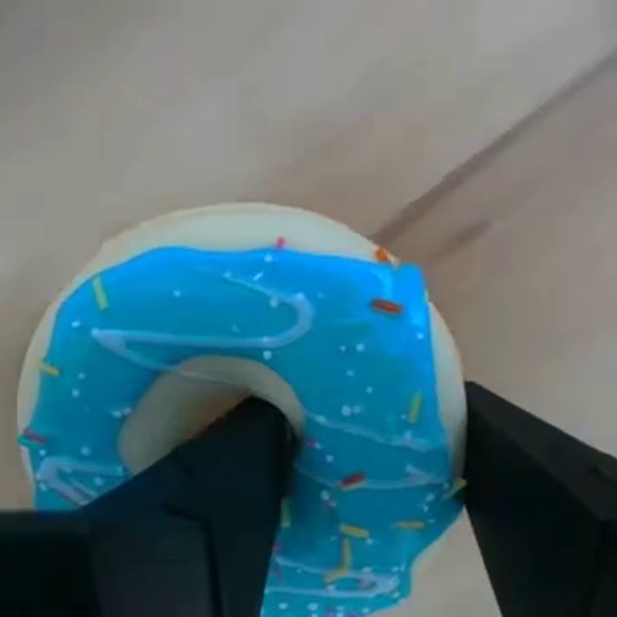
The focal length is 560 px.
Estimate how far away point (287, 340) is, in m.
0.08
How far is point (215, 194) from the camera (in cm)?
12.2
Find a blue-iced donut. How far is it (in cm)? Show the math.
Location: (233, 316)
Endpoints: (55, 303), (455, 492)
Span in the image = √((455 − 55)² + (492 − 303)²) = 442 px
True span ≈ 6.9 cm
Distance from the camera = focal length × true span / span in the image = 560 × 6.9 / 442 = 8.7 cm
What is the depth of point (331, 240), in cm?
8.5
